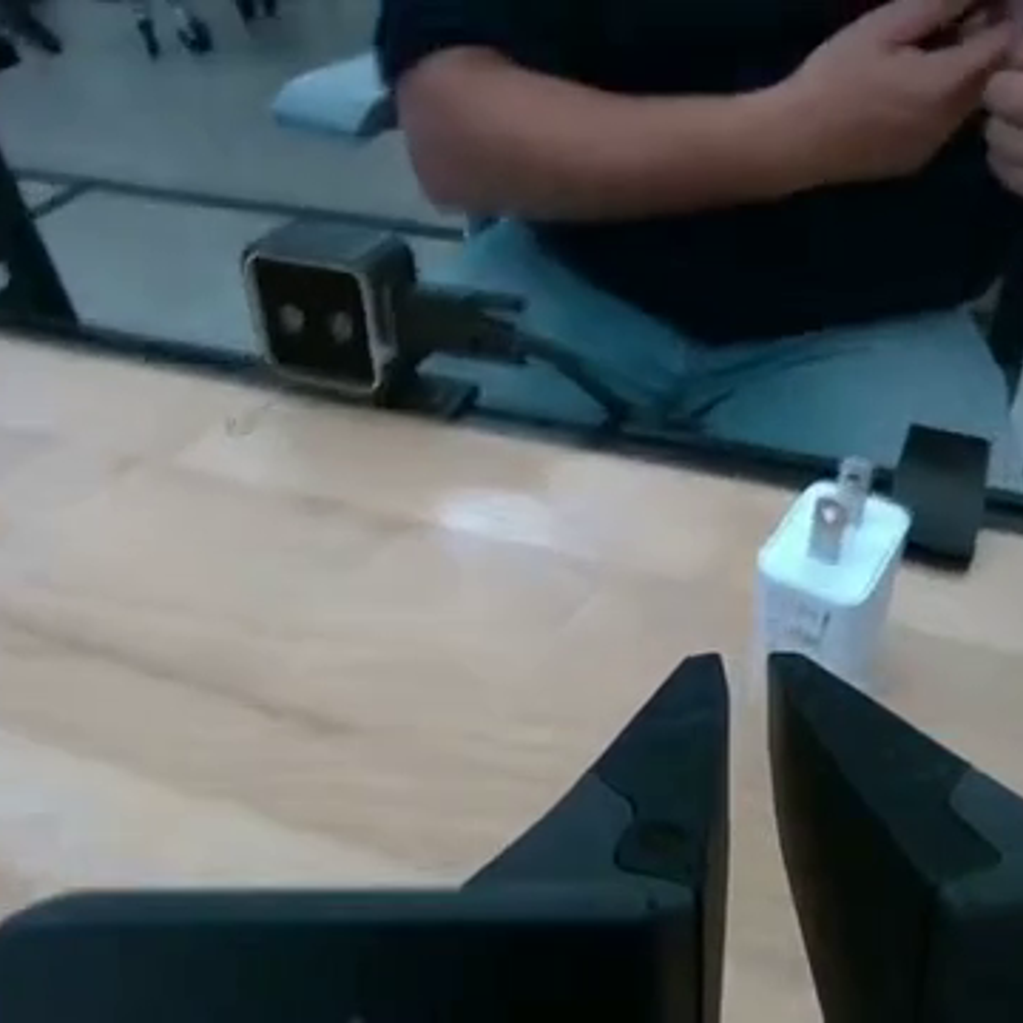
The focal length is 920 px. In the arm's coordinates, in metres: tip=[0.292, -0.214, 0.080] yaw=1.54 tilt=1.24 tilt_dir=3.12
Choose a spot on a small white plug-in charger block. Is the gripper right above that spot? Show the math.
Small white plug-in charger block: at (831, 555)
Where the gripper would land: (725, 1003)
Error right in the image ~ 0.025 m
Error up in the image ~ 0.068 m
Image right, in the arm's axes = (cos(yaw), sin(yaw)) = (cos(1.54), sin(1.54)) = (0.031, 1.000)
Image up, in the arm's axes = (-sin(yaw), cos(yaw)) = (-1.000, 0.031)
Move = error right * image right + error up * image up = 0.025 * (0.031, 1.000) + 0.068 * (-1.000, 0.031) = (-0.067, 0.027) m
New position = tip + move = (0.292, -0.214) + (-0.067, 0.027) = (0.225, -0.187) m
Distance to move = sqrt((-0.067)**2 + 0.027**2) = 0.072 m
Lined up (within 0.02 m)? 0.072 >= 0.02, so no
